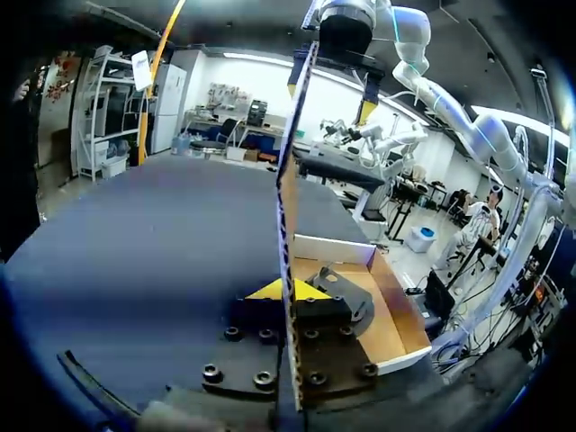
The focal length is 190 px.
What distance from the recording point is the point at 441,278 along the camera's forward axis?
746 millimetres

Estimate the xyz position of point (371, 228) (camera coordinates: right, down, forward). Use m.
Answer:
(0.819, 0.166, 1.781)

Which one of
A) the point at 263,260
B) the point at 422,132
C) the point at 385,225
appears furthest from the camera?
the point at 385,225

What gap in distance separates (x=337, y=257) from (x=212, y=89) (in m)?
5.274

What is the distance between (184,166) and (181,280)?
1.542 ft

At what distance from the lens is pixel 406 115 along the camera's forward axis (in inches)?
167.11

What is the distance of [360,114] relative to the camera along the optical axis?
0.213 m

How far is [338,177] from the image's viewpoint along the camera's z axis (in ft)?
4.387

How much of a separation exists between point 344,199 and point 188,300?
2066mm

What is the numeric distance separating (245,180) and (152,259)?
0.384 m

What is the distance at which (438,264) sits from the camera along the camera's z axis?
1.813 m

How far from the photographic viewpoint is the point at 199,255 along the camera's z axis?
0.767ft

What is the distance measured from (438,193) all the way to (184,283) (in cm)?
664.0

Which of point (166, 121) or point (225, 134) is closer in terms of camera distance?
point (225, 134)

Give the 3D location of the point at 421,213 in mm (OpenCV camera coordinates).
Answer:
(3288, 55, 3916)

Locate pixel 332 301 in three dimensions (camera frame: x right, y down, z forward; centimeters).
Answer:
(2.1, 4.3, 8.2)

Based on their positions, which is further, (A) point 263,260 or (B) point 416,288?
(B) point 416,288

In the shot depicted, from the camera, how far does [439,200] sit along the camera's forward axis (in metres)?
4.740

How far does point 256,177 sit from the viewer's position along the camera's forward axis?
0.590 meters

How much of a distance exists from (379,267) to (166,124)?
446.5 centimetres

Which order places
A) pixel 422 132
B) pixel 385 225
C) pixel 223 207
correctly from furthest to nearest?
pixel 385 225, pixel 422 132, pixel 223 207

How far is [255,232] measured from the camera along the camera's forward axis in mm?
317

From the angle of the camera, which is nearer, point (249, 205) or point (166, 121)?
point (249, 205)
